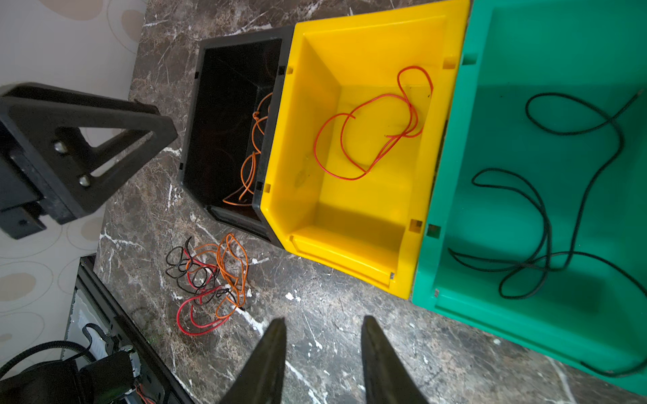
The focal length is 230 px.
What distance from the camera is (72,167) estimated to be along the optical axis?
137 mm

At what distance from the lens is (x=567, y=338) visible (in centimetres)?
12.3

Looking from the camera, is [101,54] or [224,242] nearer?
[224,242]

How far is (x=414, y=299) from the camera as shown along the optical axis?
0.538ft

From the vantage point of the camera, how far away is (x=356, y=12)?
24.1 cm

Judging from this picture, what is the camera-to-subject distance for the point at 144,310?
0.402 meters

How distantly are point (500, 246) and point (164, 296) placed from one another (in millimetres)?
463

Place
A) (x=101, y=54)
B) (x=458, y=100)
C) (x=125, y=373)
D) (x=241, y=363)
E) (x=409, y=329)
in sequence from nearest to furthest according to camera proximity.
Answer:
(x=458, y=100) < (x=409, y=329) < (x=241, y=363) < (x=125, y=373) < (x=101, y=54)

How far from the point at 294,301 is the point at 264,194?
0.447ft

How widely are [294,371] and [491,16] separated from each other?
32.6cm

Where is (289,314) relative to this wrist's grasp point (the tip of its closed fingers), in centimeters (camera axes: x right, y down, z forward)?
(-3.8, 7.3, 16.6)

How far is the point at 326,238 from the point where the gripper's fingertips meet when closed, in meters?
0.114

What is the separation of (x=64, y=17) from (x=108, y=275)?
0.467 m

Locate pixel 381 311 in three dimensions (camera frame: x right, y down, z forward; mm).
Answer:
(55, 98, 213)

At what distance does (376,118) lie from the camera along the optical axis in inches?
8.70

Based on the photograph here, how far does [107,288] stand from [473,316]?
64.5 cm

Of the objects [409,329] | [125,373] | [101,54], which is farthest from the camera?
[101,54]

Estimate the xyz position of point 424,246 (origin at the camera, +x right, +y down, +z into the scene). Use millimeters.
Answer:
(56, 24, 125)

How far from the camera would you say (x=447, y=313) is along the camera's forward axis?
0.158m

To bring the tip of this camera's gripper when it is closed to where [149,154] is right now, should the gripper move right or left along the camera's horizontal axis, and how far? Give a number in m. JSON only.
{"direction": "left", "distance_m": 0.128}

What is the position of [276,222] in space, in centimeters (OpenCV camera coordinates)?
(-3.9, 1.8, 19.1)

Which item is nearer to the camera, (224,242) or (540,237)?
(540,237)

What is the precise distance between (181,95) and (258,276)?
12.39 inches

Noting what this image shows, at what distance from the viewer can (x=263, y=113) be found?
0.948ft

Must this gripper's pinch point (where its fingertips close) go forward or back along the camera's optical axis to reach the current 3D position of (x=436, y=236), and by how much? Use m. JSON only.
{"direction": "forward", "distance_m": 0.029}

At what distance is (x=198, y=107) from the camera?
9.26 inches

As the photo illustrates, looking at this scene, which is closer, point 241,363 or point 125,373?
point 241,363
